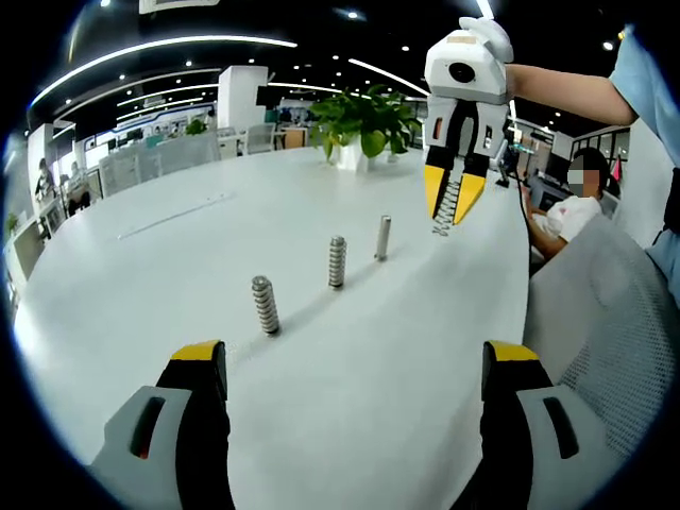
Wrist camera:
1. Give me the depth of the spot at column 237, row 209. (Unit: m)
Seen from the camera, the spot at column 237, row 209 lies at a depth of 0.393 meters.
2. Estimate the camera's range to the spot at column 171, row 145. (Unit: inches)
From the lens, the spot at column 171, row 145 is about 28.3 inches away.
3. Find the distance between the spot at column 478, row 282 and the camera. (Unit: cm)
From where the picture was taken, the spot at column 478, row 282 is about 25.4 centimeters away.
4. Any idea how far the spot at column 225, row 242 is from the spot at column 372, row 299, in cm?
Measured point to point, the spot at column 225, row 242 and the spot at column 372, row 299 are 22.1 centimeters apart.
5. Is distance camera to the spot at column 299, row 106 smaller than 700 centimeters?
Yep
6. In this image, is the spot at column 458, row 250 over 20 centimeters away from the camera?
Yep
